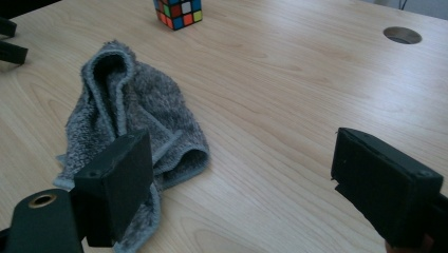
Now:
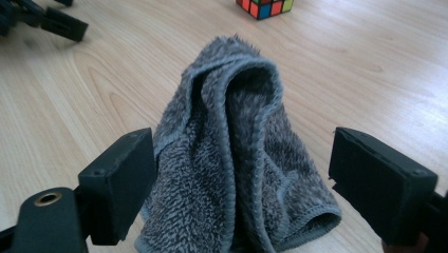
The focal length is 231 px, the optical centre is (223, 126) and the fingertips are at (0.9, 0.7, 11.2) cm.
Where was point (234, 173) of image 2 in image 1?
[111, 123]
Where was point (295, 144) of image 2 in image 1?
[181, 112]
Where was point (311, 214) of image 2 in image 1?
[182, 152]
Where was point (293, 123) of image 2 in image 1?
[190, 101]
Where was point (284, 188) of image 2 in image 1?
[171, 141]
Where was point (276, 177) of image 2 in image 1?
[165, 135]
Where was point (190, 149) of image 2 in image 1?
[90, 117]
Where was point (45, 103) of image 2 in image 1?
out of view
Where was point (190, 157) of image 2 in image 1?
[90, 123]
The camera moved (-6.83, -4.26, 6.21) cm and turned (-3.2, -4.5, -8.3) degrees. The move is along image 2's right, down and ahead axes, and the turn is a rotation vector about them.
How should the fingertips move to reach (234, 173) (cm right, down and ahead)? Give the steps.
Same point in image 1: (111, 123)
Lens distortion: small
Corrected for the turn = (111, 123) rotated by (3.2, 4.5, 8.3) degrees = (135, 96)
Parallax in x = 135 − 234 = -99 px
Pixels from centre = 135 − 223 = -88 px
Depth = (focal length × move right − pixels from centre × move ahead) ÷ parallax = (231 × (-6.83) − (-88) × 6.21) ÷ (-99) = (-1577.73 − (-546.48)) ÷ (-99) = -1031.25 ÷ (-99) = 10.4 cm
Right of the camera = (x − centre x) × depth ÷ focal length = (234 − 223) × 10.4 ÷ 231 = 0.5 cm
Down from the camera = (y − centre y) × depth ÷ focal length = (173 − 126) × 10.4 ÷ 231 = 2.1 cm
Offset = (right, down, depth) − fingertips = (0.5, 2.1, 10.4) − (0.9, 0.7, 11.2) = (-0.4, 1.4, -0.8) cm
Between the fingers? maybe
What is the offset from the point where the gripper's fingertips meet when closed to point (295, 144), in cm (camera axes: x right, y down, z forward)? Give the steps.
Same point in image 1: (181, 112)
Lens distortion: small
Corrected for the turn = (181, 112) rotated by (3.2, 4.5, 8.3) degrees = (203, 95)
Parallax in x = 203 − 295 = -92 px
Pixels from centre = 203 − 223 = -20 px
Depth = (focal length × move right − pixels from centre × move ahead) ÷ parallax = (231 × (-6.83) − (-20) × 6.21) ÷ (-92) = (-1577.73 − (-124.2)) ÷ (-92) = -1453.53 ÷ (-92) = 15.8 cm
Right of the camera = (x − centre x) × depth ÷ focal length = (295 − 223) × 15.8 ÷ 231 = 4.9 cm
Down from the camera = (y − centre y) × depth ÷ focal length = (144 − 126) × 15.8 ÷ 231 = 1.2 cm
Offset = (right, down, depth) − fingertips = (4.9, 1.2, 15.8) − (0.9, 0.7, 11.2) = (4.0, 0.5, 4.6) cm
Between the fingers? no
